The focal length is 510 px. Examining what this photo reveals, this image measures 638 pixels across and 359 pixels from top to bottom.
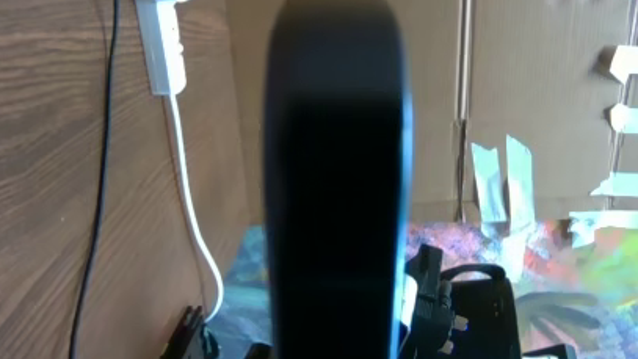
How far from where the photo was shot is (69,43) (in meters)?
0.427

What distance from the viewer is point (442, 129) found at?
99.7 centimetres

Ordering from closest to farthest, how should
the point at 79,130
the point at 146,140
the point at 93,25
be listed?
the point at 79,130, the point at 93,25, the point at 146,140

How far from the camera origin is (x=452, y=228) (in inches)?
42.33

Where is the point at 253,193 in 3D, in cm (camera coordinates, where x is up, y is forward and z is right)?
(-3.0, 109.9, -13.9)

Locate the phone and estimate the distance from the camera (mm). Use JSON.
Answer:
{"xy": [336, 203], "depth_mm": 50}

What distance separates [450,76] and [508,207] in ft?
1.008

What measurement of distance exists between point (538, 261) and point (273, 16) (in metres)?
0.754

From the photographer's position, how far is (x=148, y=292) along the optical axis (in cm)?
56.1

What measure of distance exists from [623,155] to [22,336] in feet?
3.438

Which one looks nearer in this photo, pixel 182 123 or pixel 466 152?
pixel 182 123

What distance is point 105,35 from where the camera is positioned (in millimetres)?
487

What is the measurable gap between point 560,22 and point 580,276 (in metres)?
0.554

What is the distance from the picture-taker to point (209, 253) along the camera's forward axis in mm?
783

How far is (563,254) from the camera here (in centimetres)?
108.5

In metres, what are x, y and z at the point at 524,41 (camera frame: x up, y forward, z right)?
(0.255, 0.929, 0.380)

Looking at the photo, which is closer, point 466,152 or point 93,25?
point 93,25

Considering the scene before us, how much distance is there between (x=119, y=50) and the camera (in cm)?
51.5
